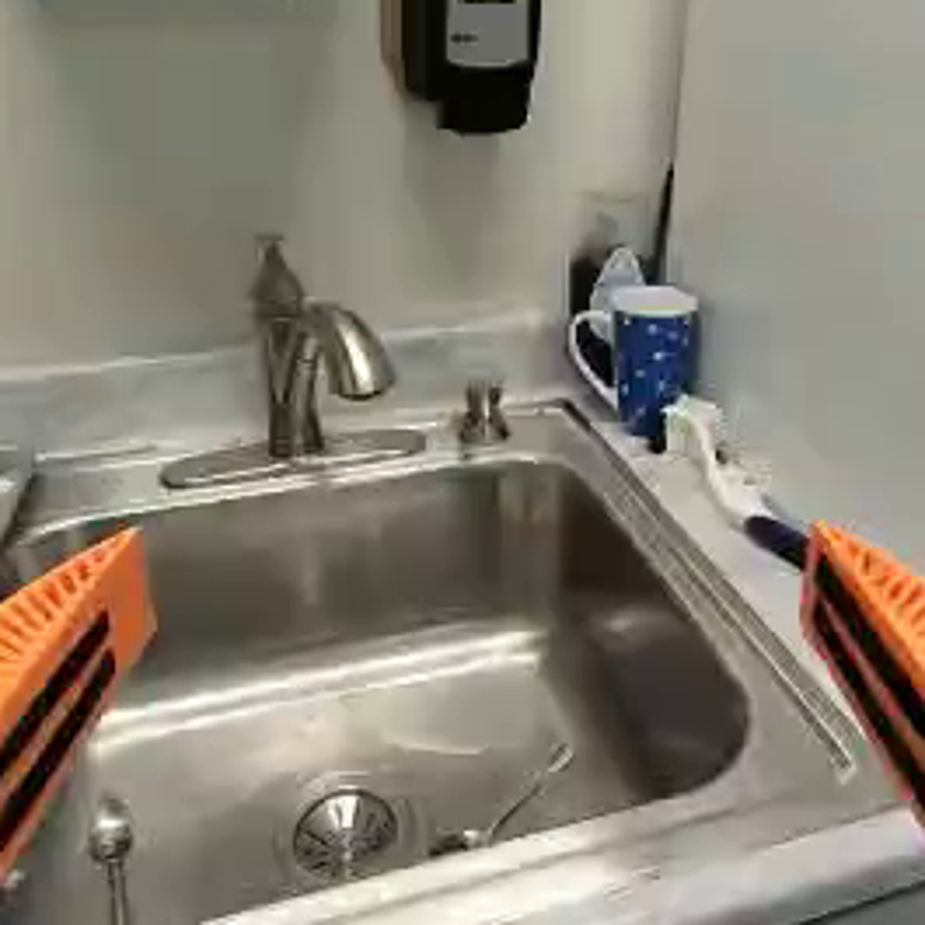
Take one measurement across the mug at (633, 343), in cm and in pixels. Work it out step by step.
True span ~ 14.8 cm
Edge pixels: (633, 287), (633, 431)
Apparent span = 431 - 287 = 144 px
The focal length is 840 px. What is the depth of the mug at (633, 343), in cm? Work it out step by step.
Distance from the camera = focal length * true span / apparent span = 840 * 14.8 / 144 = 86.3 cm
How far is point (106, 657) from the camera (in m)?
0.16
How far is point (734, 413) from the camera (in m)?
0.81
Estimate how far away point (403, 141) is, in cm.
85.4
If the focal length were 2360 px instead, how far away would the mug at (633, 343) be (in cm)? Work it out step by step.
Distance from the camera = focal length * true span / apparent span = 2360 * 14.8 / 144 = 242.6 cm
